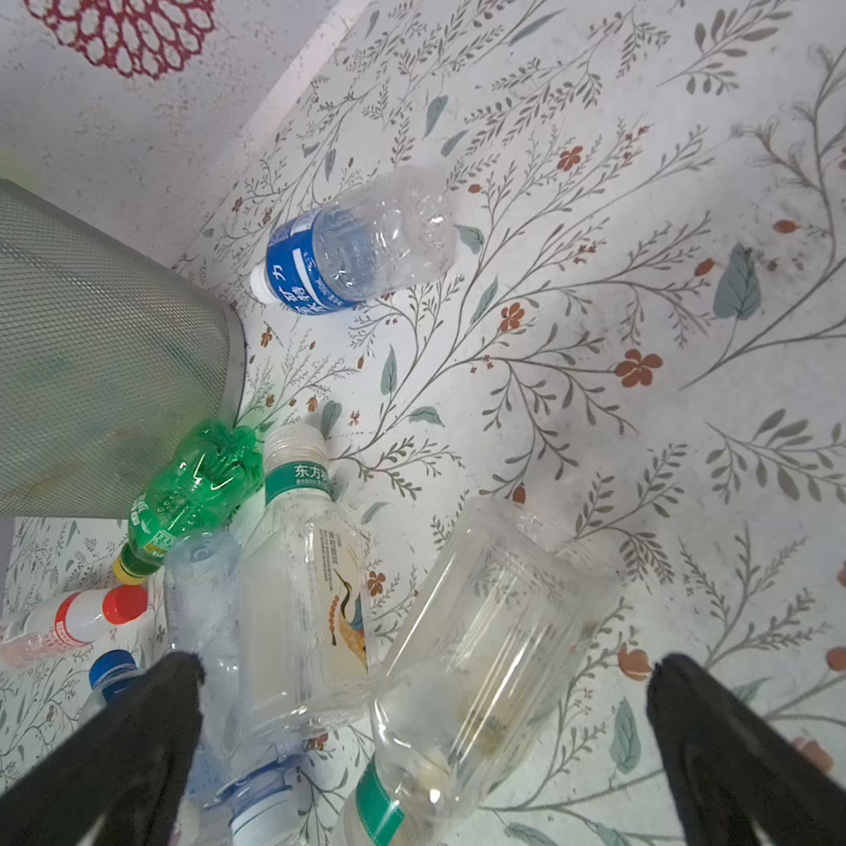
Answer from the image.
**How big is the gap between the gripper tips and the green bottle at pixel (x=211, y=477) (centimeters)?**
29.6 centimeters

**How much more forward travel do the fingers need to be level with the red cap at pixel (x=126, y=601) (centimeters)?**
24.3 centimeters

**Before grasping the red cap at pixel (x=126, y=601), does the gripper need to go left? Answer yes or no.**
yes

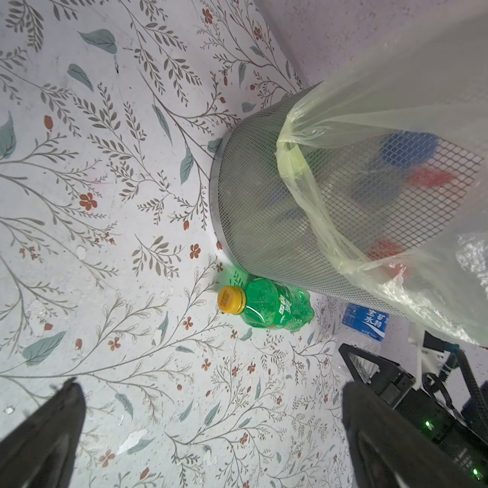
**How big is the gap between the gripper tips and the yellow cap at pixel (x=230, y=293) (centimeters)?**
21.6 centimeters

